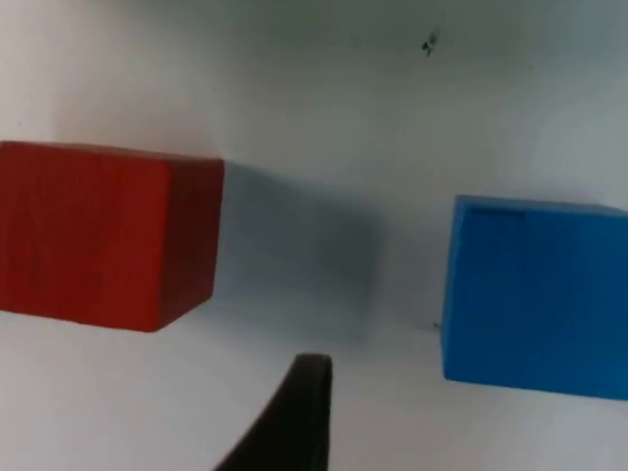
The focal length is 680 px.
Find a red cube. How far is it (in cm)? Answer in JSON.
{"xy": [100, 234], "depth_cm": 18.9}
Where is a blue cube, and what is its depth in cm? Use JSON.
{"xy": [545, 297], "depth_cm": 17.8}
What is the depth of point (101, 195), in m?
0.188
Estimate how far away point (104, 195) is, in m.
0.188
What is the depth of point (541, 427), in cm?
23.2
